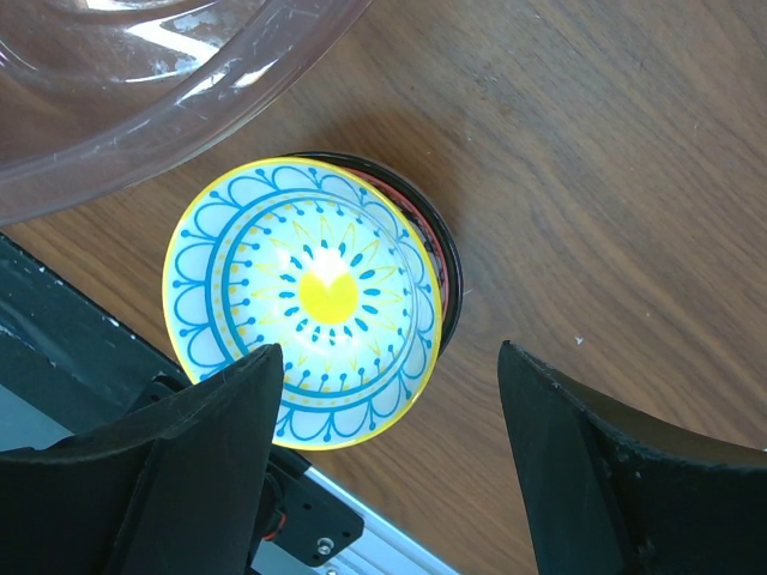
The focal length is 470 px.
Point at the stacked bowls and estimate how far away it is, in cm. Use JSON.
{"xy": [306, 301], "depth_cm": 23.9}
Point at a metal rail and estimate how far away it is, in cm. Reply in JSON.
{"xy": [381, 540], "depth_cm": 38.5}
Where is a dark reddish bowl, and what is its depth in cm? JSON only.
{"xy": [441, 258], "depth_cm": 19.5}
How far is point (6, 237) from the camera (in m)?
0.31
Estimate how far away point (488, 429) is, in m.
0.33
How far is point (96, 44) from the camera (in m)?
0.25
